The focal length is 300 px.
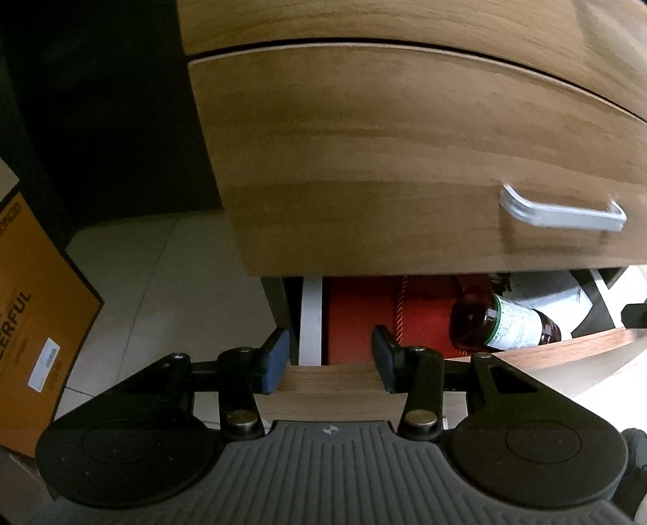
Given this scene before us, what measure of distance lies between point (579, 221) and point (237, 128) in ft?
0.58

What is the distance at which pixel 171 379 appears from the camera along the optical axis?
7.7cm

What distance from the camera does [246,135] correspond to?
115 millimetres

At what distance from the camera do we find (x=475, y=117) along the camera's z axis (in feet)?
0.35

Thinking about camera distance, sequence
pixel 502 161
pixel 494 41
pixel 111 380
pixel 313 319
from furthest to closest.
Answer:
pixel 111 380 > pixel 313 319 > pixel 502 161 > pixel 494 41

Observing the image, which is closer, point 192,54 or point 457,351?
point 192,54

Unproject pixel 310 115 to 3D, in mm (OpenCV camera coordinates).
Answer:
(-9, -58, 109)

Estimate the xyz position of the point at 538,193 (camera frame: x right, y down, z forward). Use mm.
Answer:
(112, -38, 134)

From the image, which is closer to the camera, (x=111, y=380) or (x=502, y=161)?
(x=502, y=161)

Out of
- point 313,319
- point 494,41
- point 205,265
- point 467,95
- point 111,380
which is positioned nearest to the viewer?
point 494,41

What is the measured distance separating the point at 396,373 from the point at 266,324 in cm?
39.3

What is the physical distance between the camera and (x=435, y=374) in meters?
0.08

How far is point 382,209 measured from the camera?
0.15 m

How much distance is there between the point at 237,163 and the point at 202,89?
0.04 meters

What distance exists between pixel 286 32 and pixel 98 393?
0.57 meters

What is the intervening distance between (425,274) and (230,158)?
0.13 metres

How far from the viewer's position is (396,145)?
0.12 metres

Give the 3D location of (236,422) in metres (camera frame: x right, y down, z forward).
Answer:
(-0.022, 0.036, 0.060)

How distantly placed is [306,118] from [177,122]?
0.51 m

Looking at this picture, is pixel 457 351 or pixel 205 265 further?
pixel 205 265

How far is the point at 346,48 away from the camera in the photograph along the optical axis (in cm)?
8.8

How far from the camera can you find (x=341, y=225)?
15.4 centimetres

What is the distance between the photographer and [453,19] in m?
0.07
